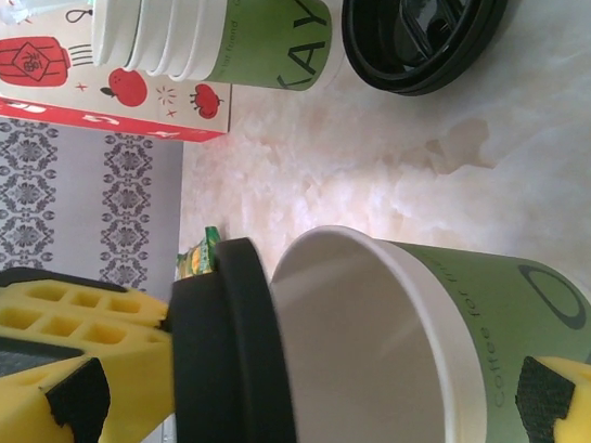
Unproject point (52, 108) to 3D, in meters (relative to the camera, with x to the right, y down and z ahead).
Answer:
(-0.236, -0.110, 0.419)

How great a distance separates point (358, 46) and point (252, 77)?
8.4cm

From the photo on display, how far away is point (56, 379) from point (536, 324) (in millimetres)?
124

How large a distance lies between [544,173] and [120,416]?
0.595 feet

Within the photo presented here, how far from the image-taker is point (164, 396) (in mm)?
125

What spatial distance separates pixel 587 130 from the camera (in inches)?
6.43

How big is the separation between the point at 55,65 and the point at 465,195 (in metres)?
0.391

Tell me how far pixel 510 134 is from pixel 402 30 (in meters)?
0.086

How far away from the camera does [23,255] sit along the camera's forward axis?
61.1 cm

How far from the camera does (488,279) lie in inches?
4.96

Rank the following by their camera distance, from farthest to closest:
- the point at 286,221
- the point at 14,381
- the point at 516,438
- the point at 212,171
the point at 212,171
the point at 286,221
the point at 516,438
the point at 14,381

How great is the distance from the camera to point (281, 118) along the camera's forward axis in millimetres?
386

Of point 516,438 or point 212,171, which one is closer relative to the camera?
point 516,438

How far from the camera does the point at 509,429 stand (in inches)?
4.22

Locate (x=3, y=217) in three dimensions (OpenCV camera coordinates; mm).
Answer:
(-402, -6, 598)

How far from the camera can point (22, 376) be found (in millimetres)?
83

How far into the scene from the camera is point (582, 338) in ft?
0.449

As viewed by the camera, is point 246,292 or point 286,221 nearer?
point 246,292

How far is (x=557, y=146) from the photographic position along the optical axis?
0.173 meters

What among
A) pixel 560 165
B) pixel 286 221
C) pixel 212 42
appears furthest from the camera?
pixel 286 221

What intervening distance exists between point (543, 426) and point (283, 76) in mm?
261

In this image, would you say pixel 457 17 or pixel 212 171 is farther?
pixel 212 171

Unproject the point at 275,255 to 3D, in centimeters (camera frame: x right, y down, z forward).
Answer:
(-1.7, 3.0, 38.9)
